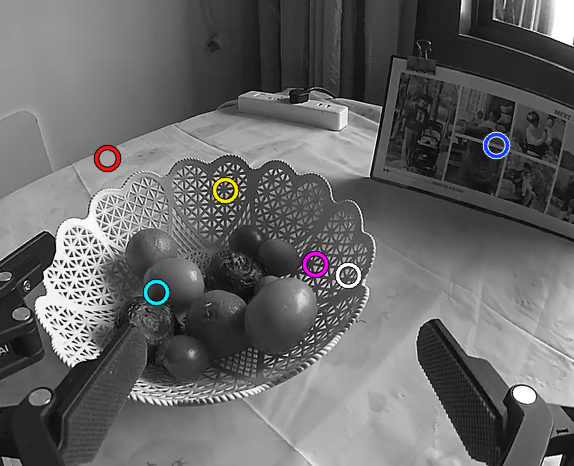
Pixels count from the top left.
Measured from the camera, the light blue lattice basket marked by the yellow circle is 28.7 cm away.
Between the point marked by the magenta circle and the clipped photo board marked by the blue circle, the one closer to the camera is the point marked by the magenta circle.
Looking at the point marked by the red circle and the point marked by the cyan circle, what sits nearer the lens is the point marked by the cyan circle.
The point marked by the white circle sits 20.4 cm from the camera.
